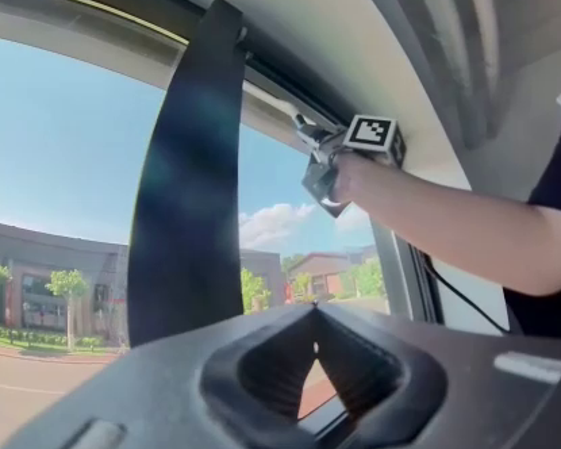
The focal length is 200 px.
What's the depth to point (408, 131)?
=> Approx. 29.9 inches
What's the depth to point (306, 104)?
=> Approx. 19.4 inches
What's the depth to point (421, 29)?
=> Approx. 18.0 inches
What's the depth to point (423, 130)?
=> Approx. 27.7 inches
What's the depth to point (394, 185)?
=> Approx. 8.8 inches
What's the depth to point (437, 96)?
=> Approx. 29.9 inches
